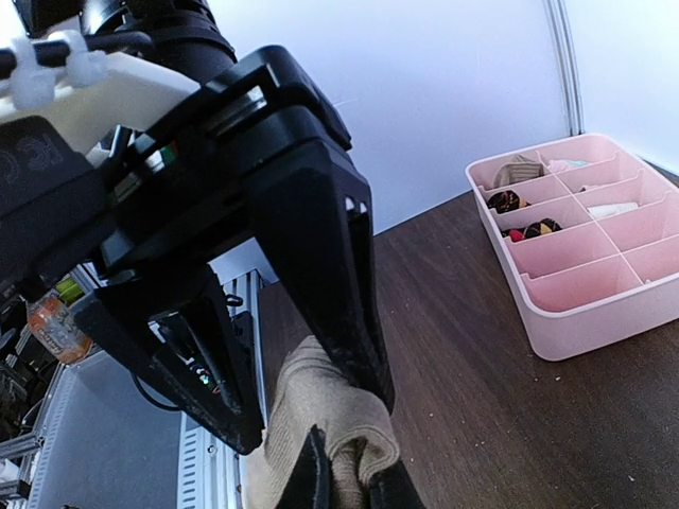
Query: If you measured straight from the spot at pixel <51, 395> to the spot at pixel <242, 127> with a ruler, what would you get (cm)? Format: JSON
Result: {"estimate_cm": 85.0}
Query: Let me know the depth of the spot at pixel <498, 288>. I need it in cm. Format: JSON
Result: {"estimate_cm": 40.2}
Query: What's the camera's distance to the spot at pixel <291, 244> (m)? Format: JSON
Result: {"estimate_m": 0.080}
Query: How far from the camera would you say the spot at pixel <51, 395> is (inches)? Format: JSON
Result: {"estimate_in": 22.0}
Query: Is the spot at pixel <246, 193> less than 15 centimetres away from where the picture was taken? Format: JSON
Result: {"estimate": true}
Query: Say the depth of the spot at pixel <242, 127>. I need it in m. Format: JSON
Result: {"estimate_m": 0.080}
